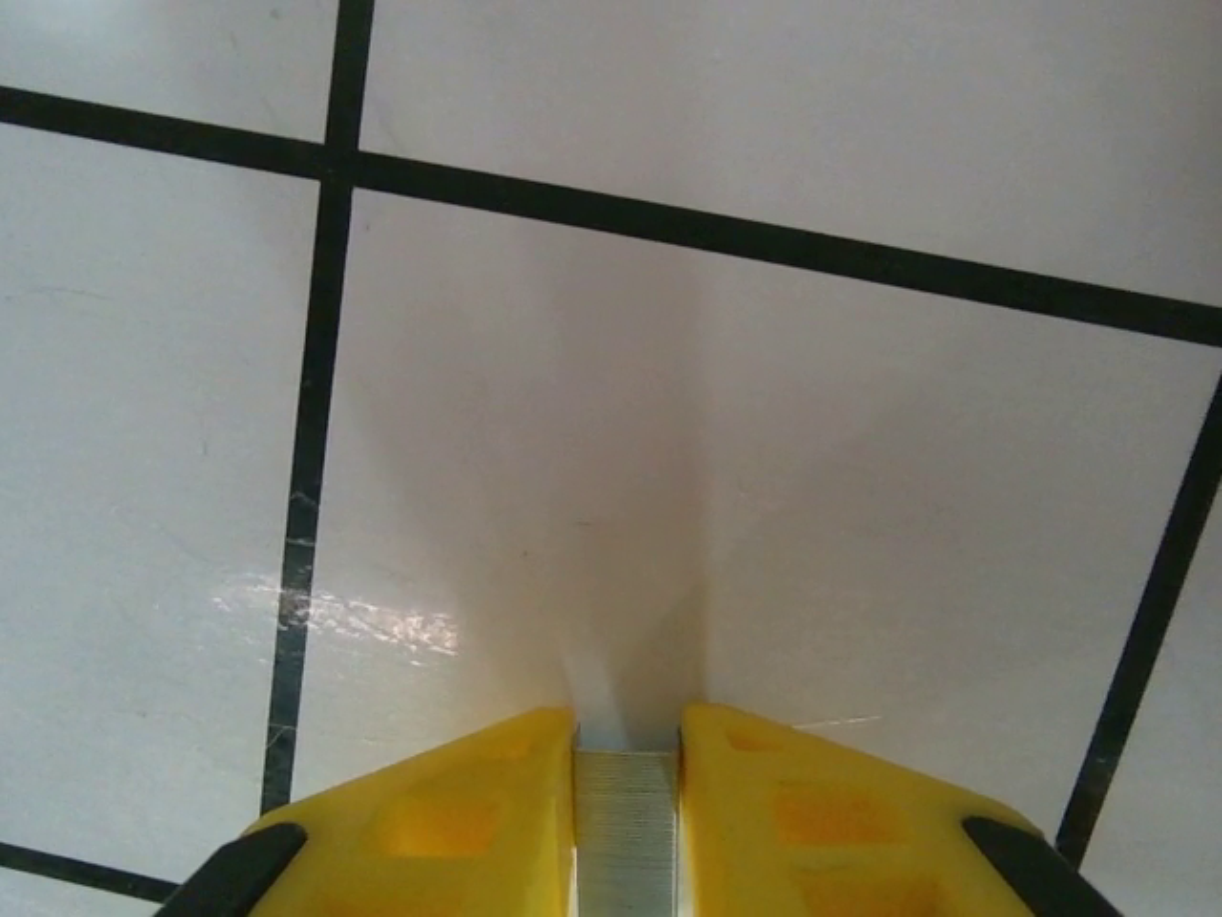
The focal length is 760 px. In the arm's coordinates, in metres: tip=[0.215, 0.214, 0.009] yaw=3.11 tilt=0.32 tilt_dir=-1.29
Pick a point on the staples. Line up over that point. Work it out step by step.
Staples: at (627, 831)
Going straight down, the gripper lands at: (627, 745)
Error right in the image ≈ 0.000 m
Error up in the image ≈ -0.010 m
Image right, in the arm's axes = (cos(yaw), sin(yaw)) = (cos(3.11), sin(3.11)) = (-1.000, 0.032)
Image up, in the arm's axes = (-sin(yaw), cos(yaw)) = (-0.032, -1.000)
Move = error right × image right + error up × image up = 0.000 × (-1.000, 0.032) + (-0.010) × (-0.032, -1.000) = (0.000, 0.010) m
Target = tip + move = (0.215, 0.214) + (0.000, 0.010) = (0.215, 0.224) m
Length of the move = √(0.000² + 0.010²) = 0.010 m
Lined up to begin with (within 0.02 m)? 0.010 < 0.02, so yes
